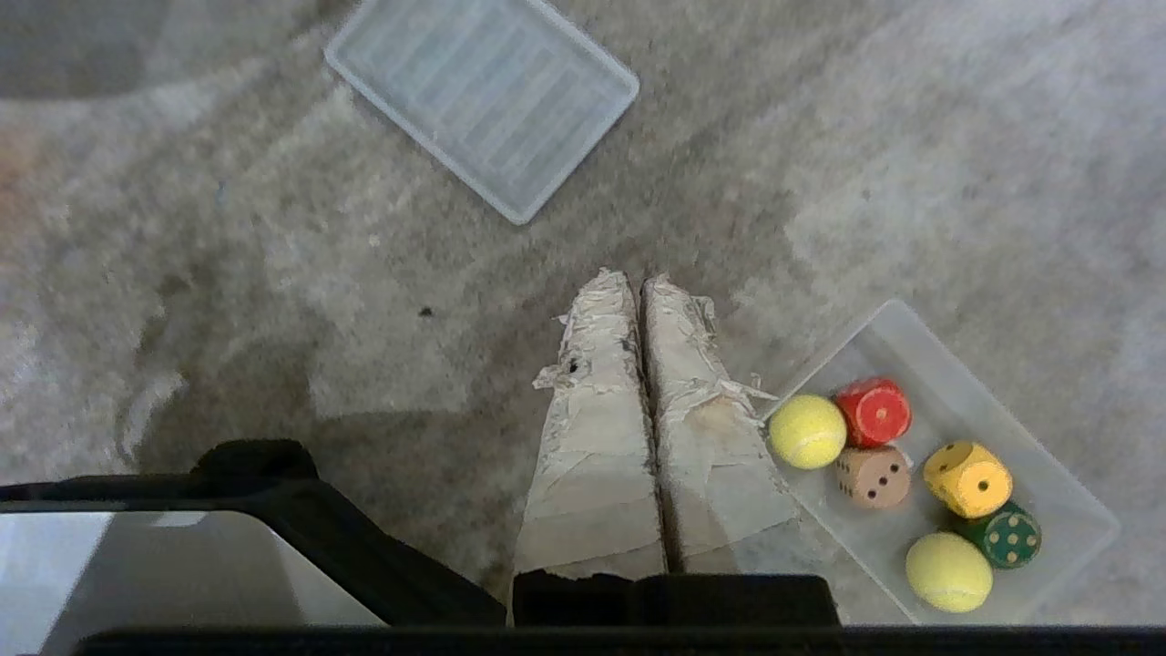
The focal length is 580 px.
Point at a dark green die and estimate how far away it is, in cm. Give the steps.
Pixel: (1009, 535)
Edges: (983, 552), (1025, 509)
Span in pixels = √((1025 - 983)² + (552 - 509)²) = 60 px
Real span ≈ 5.1 cm
Depth = focal length × real span / span in pixels = 580 × 5.1 / 60 = 49.3 cm
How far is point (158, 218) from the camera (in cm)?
59.8
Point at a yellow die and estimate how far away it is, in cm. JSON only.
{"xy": [968, 477], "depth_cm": 49.2}
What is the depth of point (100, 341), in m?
0.599
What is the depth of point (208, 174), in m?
0.596
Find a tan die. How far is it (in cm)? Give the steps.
Pixel: (873, 477)
Edges: (870, 449), (876, 509)
Span in pixels = √((876 - 870)² + (509 - 449)²) = 60 px
Real span ≈ 5.2 cm
Depth = focal length × real span / span in pixels = 580 × 5.2 / 60 = 50.3 cm
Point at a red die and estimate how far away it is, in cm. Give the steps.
Pixel: (875, 412)
Edges: (863, 380), (886, 443)
Span in pixels = √((886 - 863)² + (443 - 380)²) = 67 px
Real span ≈ 5.6 cm
Depth = focal length × real span / span in pixels = 580 × 5.6 / 67 = 48.5 cm
